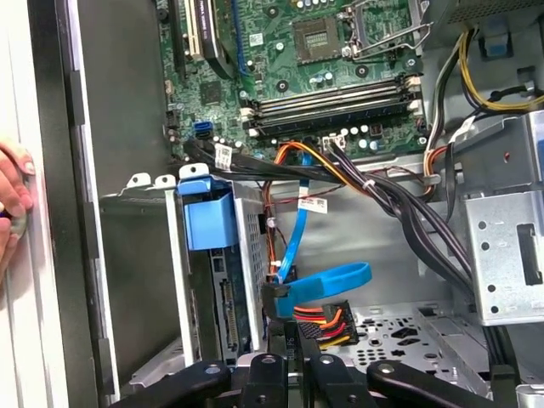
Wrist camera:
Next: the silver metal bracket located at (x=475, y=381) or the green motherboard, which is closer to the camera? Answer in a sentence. The silver metal bracket is the nearer one.
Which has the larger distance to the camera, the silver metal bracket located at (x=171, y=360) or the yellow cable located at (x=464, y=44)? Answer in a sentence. The yellow cable is more distant.
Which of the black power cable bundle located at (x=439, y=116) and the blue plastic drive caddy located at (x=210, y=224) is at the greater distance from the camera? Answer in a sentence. The more distant is the black power cable bundle.
